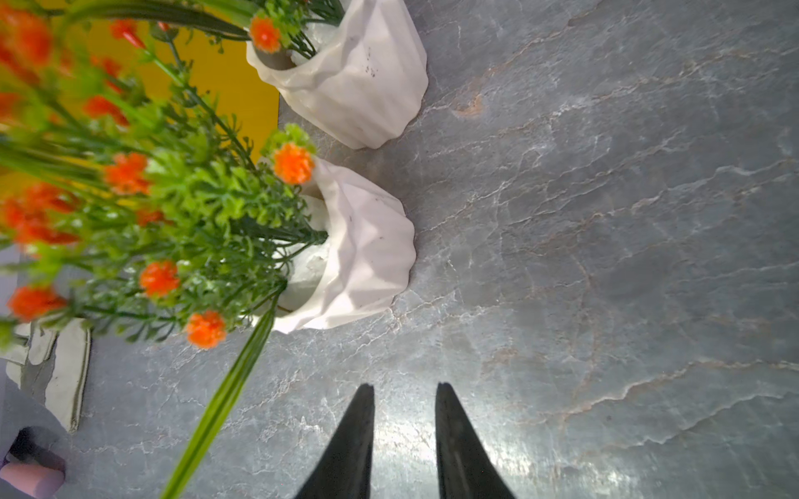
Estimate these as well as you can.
<question>how far is the white pot at pixel (356, 90) in front of gripper along the direction its pointing
(Unit: metres)</question>
<answer>0.109m.</answer>
<question>Tell me if the tool tip is pointed at the white pot at pixel (356, 90) with no more than 0.04m of miss.</question>
<answer>Nope.</answer>
